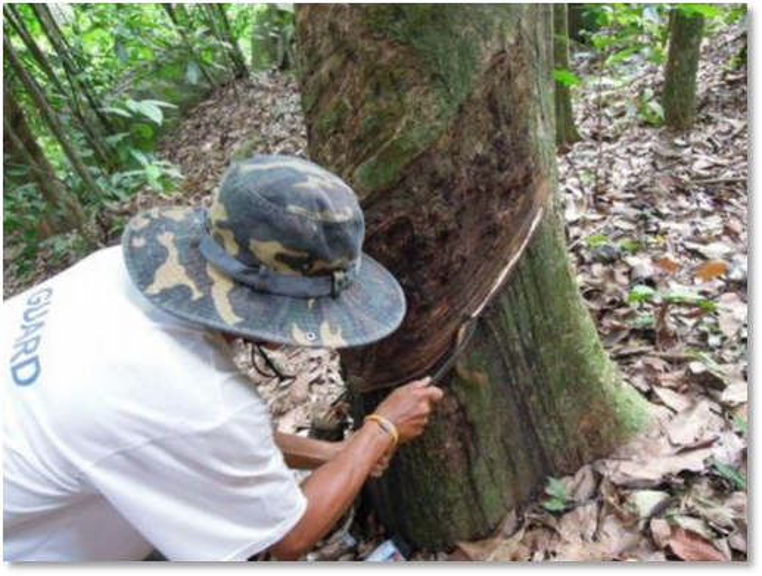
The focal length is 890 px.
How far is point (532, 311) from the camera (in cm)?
139.2
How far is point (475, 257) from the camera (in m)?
1.299
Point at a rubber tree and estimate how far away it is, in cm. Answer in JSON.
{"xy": [460, 252], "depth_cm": 128.9}
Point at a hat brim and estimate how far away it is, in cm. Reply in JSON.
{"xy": [246, 307], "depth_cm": 111.3}
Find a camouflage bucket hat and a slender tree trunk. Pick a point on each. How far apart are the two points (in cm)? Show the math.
Camouflage bucket hat: pixel (267, 260), depth ~ 111.9 cm
Slender tree trunk: pixel (59, 87), depth ~ 327.8 cm
Offset in the image plane ~ 125.6 cm
Depth offset = 327.8 - 111.9 = 215.9 cm
Total distance = sqrt(offset in the image plane**2 + depth offset**2) = sqrt(125.6**2 + 215.9**2) = 249.8 cm
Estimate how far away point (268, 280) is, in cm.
112.1
